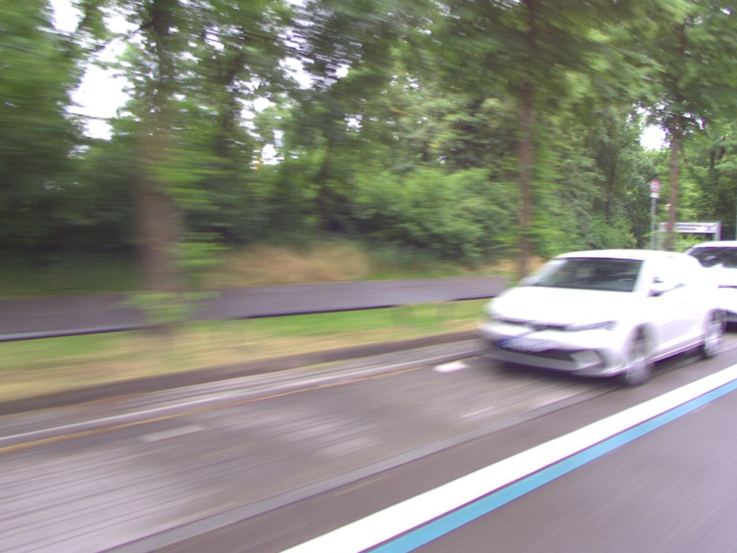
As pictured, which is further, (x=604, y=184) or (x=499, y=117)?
(x=604, y=184)

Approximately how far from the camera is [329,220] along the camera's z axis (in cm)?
1955

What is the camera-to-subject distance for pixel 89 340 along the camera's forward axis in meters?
6.44

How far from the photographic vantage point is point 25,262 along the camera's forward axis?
34.4ft

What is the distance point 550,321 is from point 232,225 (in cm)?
963

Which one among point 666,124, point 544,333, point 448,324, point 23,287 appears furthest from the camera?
point 666,124

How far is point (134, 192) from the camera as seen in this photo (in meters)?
14.2

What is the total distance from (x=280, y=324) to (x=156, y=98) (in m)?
3.37

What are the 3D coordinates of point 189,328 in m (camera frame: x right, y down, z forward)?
(-2.25, 0.63, 7.32)

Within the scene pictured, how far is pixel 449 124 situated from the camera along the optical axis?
24919mm

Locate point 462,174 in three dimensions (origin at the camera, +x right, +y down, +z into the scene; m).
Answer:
(3.42, -3.61, 21.76)

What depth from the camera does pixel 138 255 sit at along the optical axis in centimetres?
1283

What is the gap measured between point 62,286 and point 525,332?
8.25 metres

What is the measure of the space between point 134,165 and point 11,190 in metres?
3.08

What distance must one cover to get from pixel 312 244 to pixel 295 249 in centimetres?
55

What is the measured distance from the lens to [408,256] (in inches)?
694

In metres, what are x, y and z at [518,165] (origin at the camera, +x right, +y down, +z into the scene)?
(3.04, -2.18, 12.16)

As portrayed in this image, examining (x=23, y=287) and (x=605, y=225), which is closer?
(x=23, y=287)

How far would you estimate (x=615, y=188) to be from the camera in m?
48.2

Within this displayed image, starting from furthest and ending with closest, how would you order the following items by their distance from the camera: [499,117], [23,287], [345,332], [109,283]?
[499,117], [109,283], [23,287], [345,332]

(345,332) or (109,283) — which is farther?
(109,283)

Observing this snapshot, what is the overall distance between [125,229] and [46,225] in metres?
3.46

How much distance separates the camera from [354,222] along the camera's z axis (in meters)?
19.1
